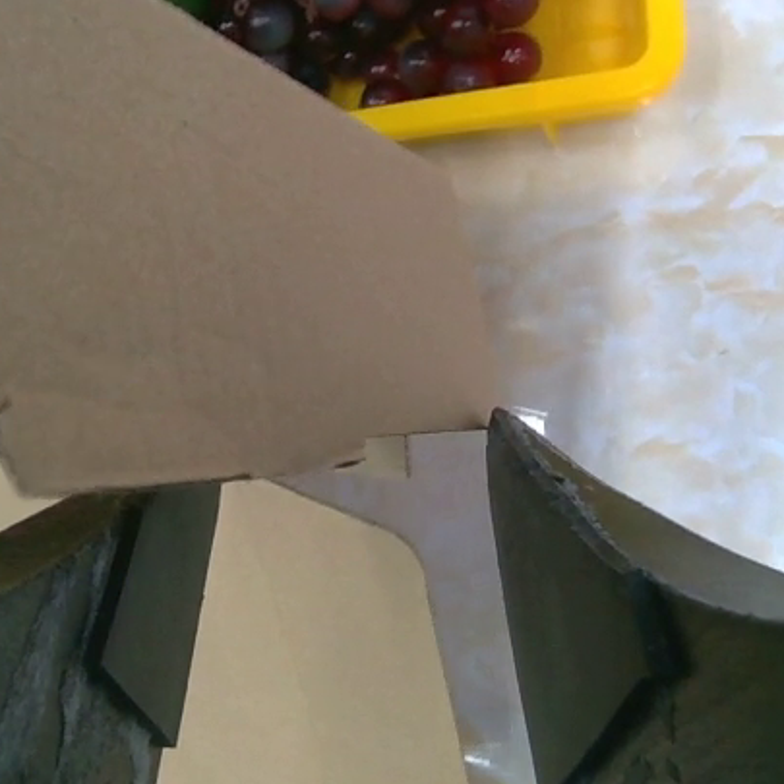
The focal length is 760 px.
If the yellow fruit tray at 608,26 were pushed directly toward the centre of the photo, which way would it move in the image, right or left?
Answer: left
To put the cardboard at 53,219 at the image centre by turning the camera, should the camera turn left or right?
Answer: left
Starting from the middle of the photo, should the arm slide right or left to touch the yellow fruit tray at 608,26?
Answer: right
